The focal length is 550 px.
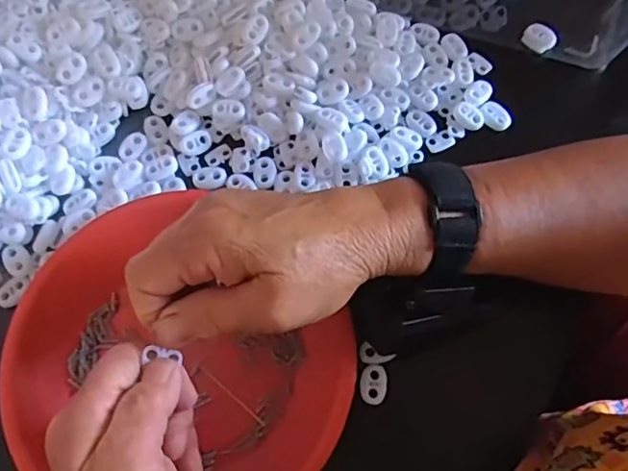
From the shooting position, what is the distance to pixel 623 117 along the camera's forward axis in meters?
0.402

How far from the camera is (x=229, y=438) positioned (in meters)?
0.316

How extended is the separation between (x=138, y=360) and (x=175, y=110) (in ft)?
0.636

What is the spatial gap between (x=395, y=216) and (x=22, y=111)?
255 millimetres

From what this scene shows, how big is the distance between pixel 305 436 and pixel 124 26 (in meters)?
0.295

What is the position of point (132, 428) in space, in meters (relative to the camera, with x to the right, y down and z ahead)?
(-0.073, 0.078, 0.223)

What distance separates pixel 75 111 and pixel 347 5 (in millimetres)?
204

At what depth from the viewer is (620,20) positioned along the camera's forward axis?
38.4 cm

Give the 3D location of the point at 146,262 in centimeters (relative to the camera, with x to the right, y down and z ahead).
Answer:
(-7.5, 1.2, 24.8)

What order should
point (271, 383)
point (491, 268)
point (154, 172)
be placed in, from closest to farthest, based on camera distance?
point (491, 268) → point (271, 383) → point (154, 172)

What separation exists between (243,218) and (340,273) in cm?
5.0

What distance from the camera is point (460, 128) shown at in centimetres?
37.5

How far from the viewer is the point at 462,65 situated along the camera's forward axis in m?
0.386

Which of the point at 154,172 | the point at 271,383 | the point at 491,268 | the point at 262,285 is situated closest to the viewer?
the point at 262,285

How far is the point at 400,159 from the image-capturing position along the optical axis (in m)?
0.365

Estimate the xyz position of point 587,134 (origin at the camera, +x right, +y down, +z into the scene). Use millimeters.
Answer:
(210, -78, 425)

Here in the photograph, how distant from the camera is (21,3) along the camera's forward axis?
0.361 meters

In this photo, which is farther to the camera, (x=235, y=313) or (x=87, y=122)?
(x=87, y=122)

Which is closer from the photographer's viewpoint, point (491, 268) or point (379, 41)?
point (491, 268)

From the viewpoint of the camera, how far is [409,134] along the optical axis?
369 mm

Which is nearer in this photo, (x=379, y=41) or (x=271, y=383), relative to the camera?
(x=271, y=383)

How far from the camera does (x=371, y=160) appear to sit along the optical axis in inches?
14.23

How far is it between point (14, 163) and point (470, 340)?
0.315 meters
